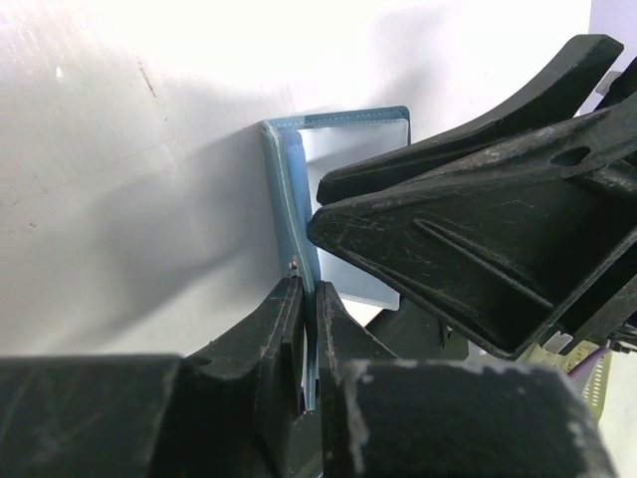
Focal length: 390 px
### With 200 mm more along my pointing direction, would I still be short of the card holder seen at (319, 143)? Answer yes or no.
no

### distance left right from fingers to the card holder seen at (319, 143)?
3 mm right

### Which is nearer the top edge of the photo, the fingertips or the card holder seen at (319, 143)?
the card holder seen at (319, 143)

